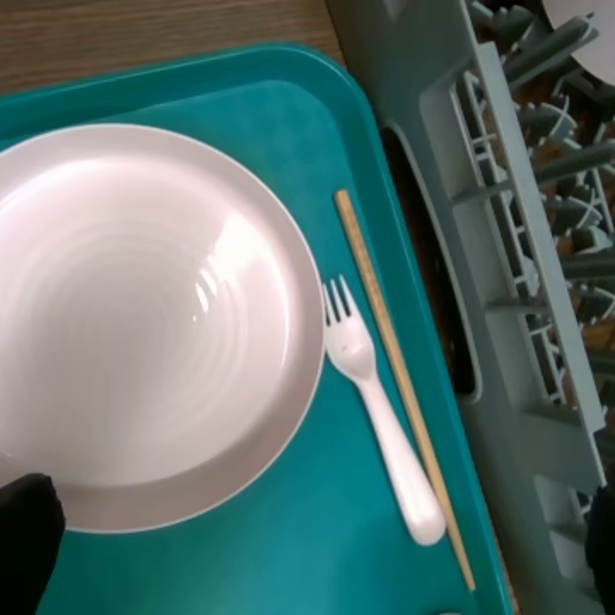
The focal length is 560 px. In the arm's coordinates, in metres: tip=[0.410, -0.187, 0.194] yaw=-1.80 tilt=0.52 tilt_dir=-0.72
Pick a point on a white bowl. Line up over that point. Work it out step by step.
White bowl: at (110, 327)
Where the gripper would land: (224, 376)
Gap right in the picture ≈ -0.054 m
Gap up in the picture ≈ 0.024 m
Picture right, in the arm's axes = (cos(yaw), sin(yaw)) = (cos(-1.80), sin(-1.80)) = (-0.227, -0.974)
Picture up, in the arm's axes = (-sin(yaw), cos(yaw)) = (0.974, -0.227)
Move = gap right × picture right + gap up × picture up = -0.054 × (-0.227, -0.974) + 0.024 × (0.974, -0.227) = (0.036, 0.047) m
Goal = tip + move = (0.410, -0.187) + (0.036, 0.047) = (0.446, -0.140) m
Distance to move = √(0.036² + 0.047²) = 0.059 m
Lined up before moving (within 0.02 m)? 0.059 ≥ 0.02, so no
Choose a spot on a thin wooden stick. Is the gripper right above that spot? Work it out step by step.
Thin wooden stick: at (349, 216)
Where the gripper would land: (224, 376)
Gap right in the picture ≈ 0.064 m
Gap up in the picture ≈ 0.083 m
Picture right, in the arm's axes = (cos(yaw), sin(yaw)) = (cos(-1.80), sin(-1.80)) = (-0.227, -0.974)
Picture up, in the arm's axes = (-sin(yaw), cos(yaw)) = (0.974, -0.227)
Move = gap right × picture right + gap up × picture up = 0.064 × (-0.227, -0.974) + 0.083 × (0.974, -0.227) = (0.066, -0.081) m
Goal = tip + move = (0.410, -0.187) + (0.066, -0.081) = (0.476, -0.268) m
Distance to move = √(0.066² + (-0.081)²) = 0.104 m
Lined up (within 0.02 m)? 0.104 ≥ 0.02, so no
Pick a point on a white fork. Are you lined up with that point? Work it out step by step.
White fork: at (349, 342)
Where the gripper would land: (224, 376)
Gap right in the picture ≈ 0.065 m
Gap up in the picture ≈ 0.017 m
Picture right, in the arm's axes = (cos(yaw), sin(yaw)) = (cos(-1.80), sin(-1.80)) = (-0.227, -0.974)
Picture up, in the arm's axes = (-sin(yaw), cos(yaw)) = (0.974, -0.227)
Move = gap right × picture right + gap up × picture up = 0.065 × (-0.227, -0.974) + 0.017 × (0.974, -0.227) = (0.002, -0.067) m
Goal = tip + move = (0.410, -0.187) + (0.002, -0.067) = (0.412, -0.254) m
Distance to move = √(0.002² + (-0.067)²) = 0.067 m
Lined up (within 0.02 m)? 0.067 ≥ 0.02, so no
